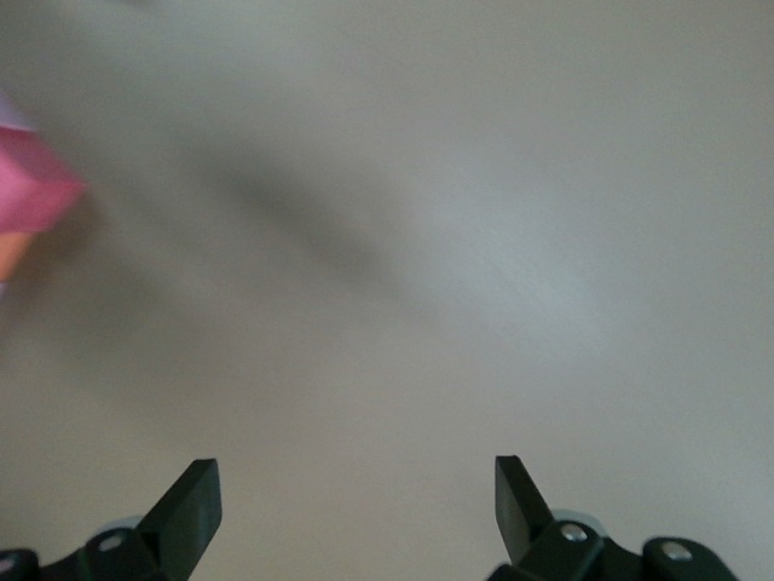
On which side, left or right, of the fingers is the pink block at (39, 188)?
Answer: Left.
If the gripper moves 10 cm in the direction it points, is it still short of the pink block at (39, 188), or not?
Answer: Yes.
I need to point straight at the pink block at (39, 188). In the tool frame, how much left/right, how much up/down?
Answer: 26.4 cm to the left, 11.8 cm up.
